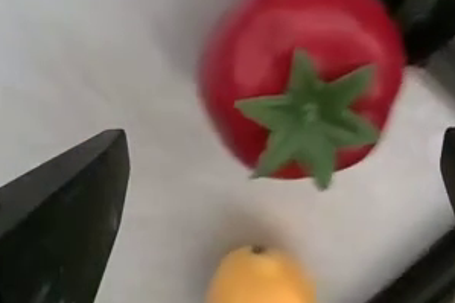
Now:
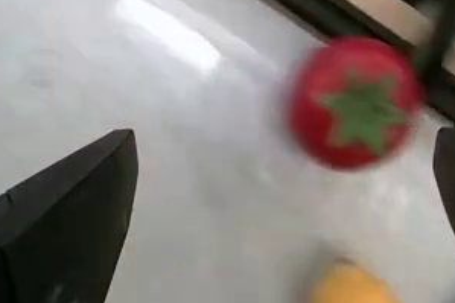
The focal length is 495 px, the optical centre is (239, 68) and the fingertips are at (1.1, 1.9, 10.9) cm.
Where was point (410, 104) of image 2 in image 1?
[389, 100]
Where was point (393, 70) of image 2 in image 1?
[369, 51]
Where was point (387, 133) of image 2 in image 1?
[349, 154]
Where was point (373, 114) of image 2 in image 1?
[329, 128]
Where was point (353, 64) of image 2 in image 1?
[306, 38]
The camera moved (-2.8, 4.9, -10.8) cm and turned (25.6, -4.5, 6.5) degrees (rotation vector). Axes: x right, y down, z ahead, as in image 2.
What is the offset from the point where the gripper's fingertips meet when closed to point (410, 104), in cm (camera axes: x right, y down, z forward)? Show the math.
Match in image 1: (389, 100)
Lens distortion: small
With the camera's turn undone = (389, 100) rotated by (-25.6, 4.5, -6.5) degrees = (474, 326)
Shift in y = 326 - 104 = 222 px
Pixels from centre = 326 - 68 = 258 px
Depth = (focal length * move down - pixels from centre * move ahead) / shift = (495 * 4.9 - 258 * (-10.8)) / 222 = (2425.5 - (-2786.4)) / 222 = 5211.9 / 222 = 23.5 cm
Right of the camera = (x - centre x) * depth / focal length = (410 - 239) * 23.5 / 495 = 8.1 cm
Down from the camera = (y - centre y) * depth / focal length = (104 - 68) * 23.5 / 495 = 1.7 cm
From the fingertips = (right, down, depth) - fingertips = (8.1, 1.7, 23.5) - (1.1, 1.9, 10.9) = (7.0, -0.2, 12.6) cm
Would the fingertips close on that exact spot? no
